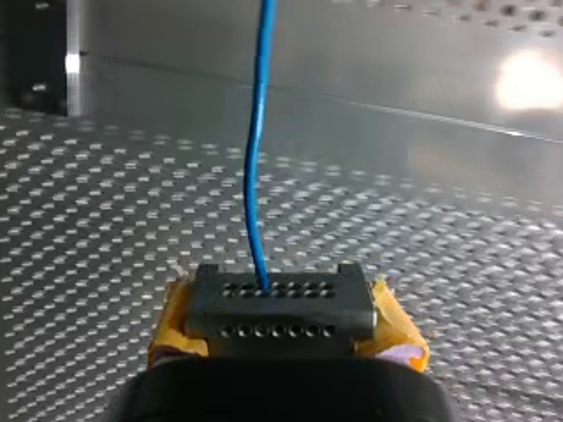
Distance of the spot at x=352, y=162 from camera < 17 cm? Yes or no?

no

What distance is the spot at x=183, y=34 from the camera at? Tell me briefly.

39.6 cm, roughly.

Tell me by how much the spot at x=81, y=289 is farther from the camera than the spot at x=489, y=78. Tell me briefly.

Just about 8.3 cm.

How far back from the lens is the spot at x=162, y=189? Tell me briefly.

Looks like 43.9 cm.

